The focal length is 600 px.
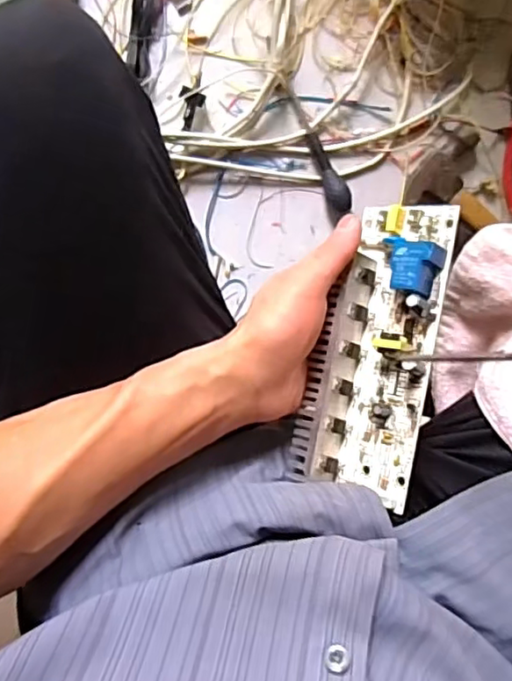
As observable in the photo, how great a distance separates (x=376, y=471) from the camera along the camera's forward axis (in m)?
0.38

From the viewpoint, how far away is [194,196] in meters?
0.72

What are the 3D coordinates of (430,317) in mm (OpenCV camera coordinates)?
(108, -15, 372)

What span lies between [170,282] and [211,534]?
0.508 feet

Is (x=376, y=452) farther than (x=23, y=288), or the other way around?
(x=376, y=452)

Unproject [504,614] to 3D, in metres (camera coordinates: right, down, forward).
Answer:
(0.137, 0.150, 0.347)

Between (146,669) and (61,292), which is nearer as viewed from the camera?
(146,669)

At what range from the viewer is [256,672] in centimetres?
26.2

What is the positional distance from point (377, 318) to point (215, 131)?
1.335ft

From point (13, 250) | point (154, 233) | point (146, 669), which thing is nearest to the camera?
point (146, 669)

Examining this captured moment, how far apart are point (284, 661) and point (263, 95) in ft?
1.91

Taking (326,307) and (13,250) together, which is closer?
(13,250)

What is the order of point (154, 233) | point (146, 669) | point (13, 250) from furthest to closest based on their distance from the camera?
point (154, 233)
point (13, 250)
point (146, 669)

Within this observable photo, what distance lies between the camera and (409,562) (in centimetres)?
35.4

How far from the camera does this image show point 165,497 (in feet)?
1.26

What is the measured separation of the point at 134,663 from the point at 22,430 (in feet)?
0.46

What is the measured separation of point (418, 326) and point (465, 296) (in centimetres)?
16.4

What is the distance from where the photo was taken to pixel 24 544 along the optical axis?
325mm

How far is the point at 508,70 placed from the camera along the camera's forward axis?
0.68 metres

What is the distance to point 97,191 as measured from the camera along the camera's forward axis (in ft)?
1.16

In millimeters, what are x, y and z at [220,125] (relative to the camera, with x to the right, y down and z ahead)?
(-42, -260, 707)

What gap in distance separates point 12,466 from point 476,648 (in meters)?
0.26

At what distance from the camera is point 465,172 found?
2.338ft
